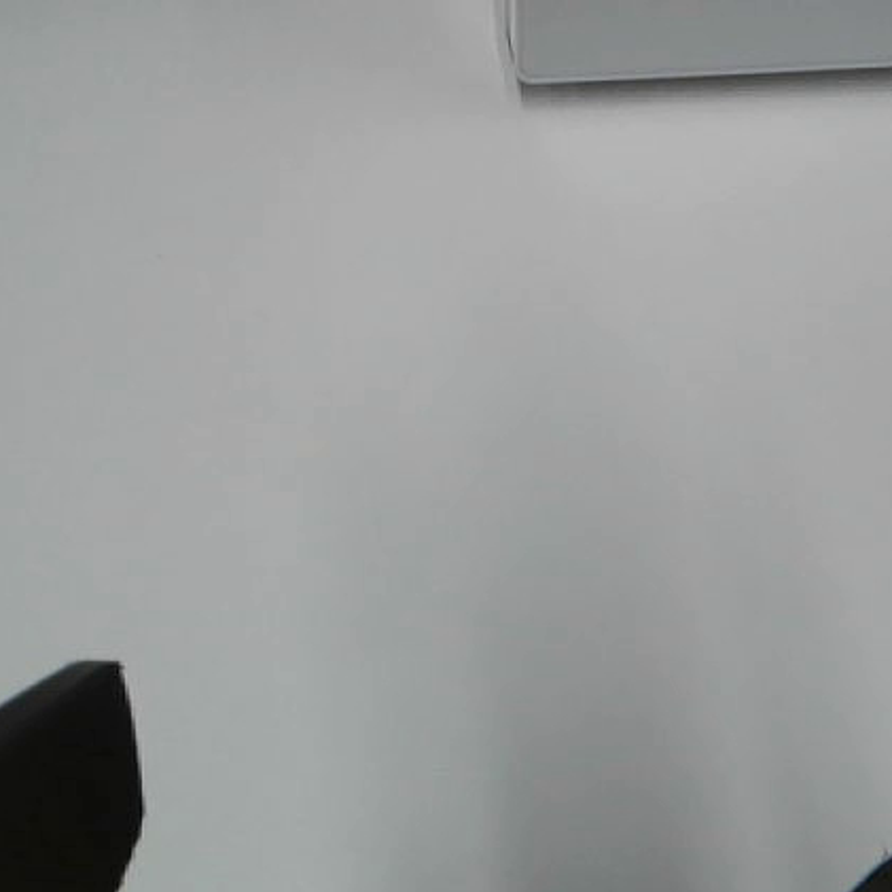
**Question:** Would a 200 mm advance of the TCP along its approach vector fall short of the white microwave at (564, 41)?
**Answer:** Yes

